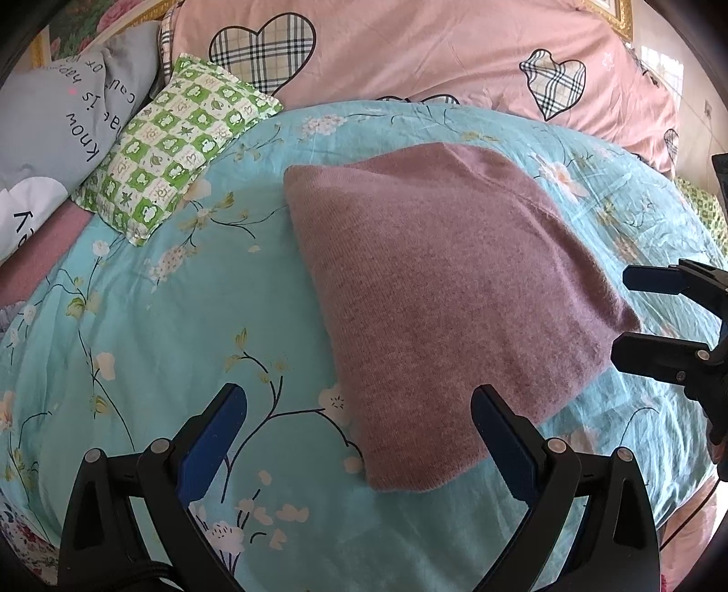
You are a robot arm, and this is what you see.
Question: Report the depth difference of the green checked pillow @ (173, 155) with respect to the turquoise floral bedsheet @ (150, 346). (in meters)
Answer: 0.120 m

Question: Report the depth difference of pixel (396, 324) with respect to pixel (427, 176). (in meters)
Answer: -0.098 m

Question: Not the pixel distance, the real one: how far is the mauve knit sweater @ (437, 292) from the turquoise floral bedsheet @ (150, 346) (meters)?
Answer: 0.233 m

